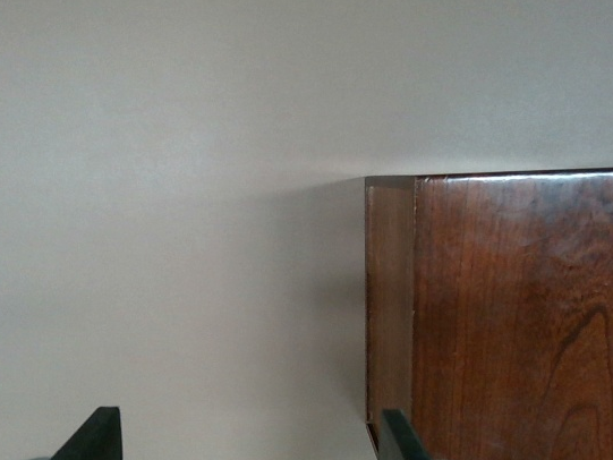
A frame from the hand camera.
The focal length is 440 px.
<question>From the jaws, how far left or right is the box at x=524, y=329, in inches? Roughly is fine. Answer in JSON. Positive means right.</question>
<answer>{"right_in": 9}</answer>
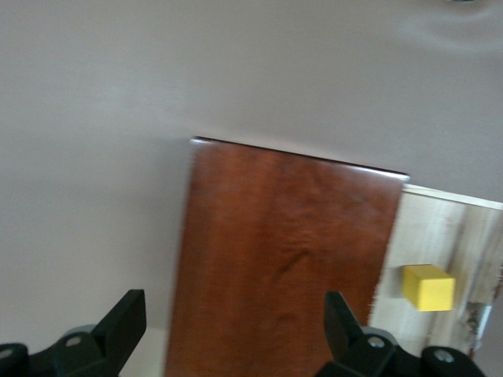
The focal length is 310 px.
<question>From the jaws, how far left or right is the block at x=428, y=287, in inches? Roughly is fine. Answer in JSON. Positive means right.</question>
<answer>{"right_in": 10}</answer>
